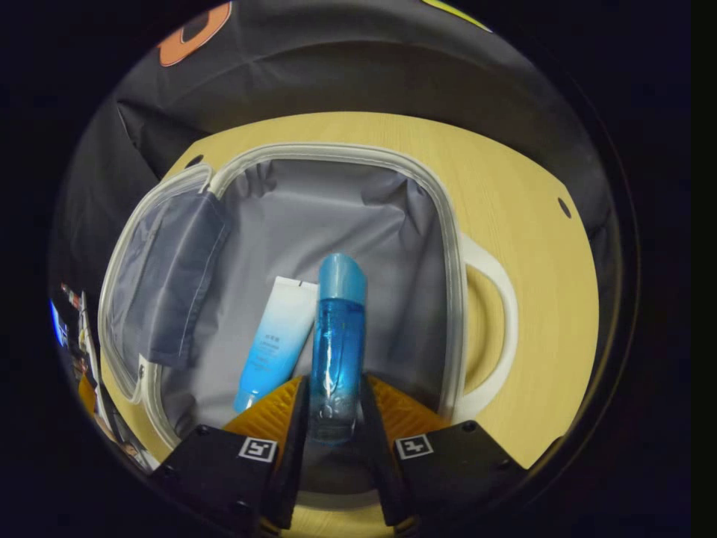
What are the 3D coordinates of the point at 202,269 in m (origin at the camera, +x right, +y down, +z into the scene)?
(-0.153, 0.000, 0.193)

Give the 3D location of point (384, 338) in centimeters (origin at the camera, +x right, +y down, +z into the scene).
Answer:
(2.3, 6.8, 19.5)

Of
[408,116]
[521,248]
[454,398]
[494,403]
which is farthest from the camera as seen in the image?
[408,116]

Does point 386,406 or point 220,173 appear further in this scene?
point 220,173

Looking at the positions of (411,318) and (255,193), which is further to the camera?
(255,193)

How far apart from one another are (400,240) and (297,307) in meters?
0.12

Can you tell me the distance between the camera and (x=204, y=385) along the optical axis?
0.16 meters

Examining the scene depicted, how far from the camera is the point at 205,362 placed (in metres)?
0.18

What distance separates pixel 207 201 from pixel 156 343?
6.22 inches

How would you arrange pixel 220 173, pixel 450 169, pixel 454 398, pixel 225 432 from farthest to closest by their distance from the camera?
pixel 450 169 > pixel 220 173 > pixel 454 398 > pixel 225 432

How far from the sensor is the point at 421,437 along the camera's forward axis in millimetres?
66

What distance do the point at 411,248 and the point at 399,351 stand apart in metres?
0.10

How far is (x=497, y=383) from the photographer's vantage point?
0.434 feet

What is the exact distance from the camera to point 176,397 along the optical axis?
0.13m

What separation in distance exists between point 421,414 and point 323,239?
20.2 cm

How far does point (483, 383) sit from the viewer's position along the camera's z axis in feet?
0.45

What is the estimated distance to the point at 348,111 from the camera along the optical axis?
1.341 ft

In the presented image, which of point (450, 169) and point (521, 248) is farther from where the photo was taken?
point (450, 169)

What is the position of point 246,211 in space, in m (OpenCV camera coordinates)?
(-0.127, -0.076, 0.240)

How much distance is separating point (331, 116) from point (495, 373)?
0.55 meters

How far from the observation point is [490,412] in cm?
15.6

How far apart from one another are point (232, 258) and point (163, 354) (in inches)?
5.44

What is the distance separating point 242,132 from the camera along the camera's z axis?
1.383ft
